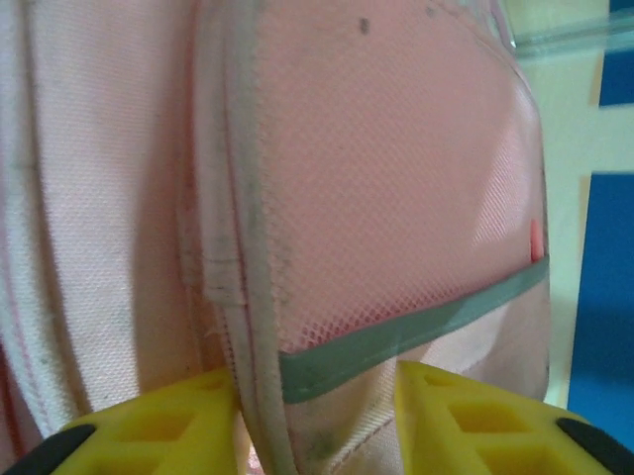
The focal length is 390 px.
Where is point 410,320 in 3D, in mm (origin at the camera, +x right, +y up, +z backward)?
(23, -21, -98)

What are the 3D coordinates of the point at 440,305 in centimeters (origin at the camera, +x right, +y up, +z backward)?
(3.4, -1.9, -10.9)

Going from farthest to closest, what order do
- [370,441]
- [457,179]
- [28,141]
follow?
1. [457,179]
2. [370,441]
3. [28,141]

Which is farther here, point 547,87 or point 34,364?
point 547,87

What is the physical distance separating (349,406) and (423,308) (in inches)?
1.35

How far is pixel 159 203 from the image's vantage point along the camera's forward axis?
0.247ft

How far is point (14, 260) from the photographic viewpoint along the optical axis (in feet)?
0.22

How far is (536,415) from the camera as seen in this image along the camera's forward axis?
0.07 metres

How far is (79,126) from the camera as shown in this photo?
68mm

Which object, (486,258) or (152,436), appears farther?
(486,258)

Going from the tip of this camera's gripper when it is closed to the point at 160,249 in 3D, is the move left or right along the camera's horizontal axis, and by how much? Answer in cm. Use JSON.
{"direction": "left", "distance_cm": 3.2}

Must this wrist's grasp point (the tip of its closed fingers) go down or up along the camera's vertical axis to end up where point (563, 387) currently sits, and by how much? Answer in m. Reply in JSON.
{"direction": "down", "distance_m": 0.198}

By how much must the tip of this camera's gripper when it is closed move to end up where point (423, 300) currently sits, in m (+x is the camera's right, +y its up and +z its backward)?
(0.026, 0.018, -0.009)

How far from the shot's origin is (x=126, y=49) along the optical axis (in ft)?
0.23

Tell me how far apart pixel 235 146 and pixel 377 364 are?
56mm

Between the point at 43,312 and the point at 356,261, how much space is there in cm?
6.0

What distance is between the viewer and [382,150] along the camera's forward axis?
0.301 feet

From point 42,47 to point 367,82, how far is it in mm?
62

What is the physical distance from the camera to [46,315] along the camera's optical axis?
68 mm

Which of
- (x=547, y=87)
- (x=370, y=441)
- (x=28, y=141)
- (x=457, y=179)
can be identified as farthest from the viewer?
(x=547, y=87)

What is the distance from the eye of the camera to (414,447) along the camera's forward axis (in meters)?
0.08

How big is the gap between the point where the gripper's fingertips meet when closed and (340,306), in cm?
2.5

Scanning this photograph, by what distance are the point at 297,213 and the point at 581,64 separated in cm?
79.7

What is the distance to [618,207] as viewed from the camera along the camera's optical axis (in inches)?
23.46

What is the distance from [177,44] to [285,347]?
6.1cm

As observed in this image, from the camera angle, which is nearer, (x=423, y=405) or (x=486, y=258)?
(x=423, y=405)

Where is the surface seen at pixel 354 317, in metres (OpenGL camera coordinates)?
(0.008, -0.017, -0.083)
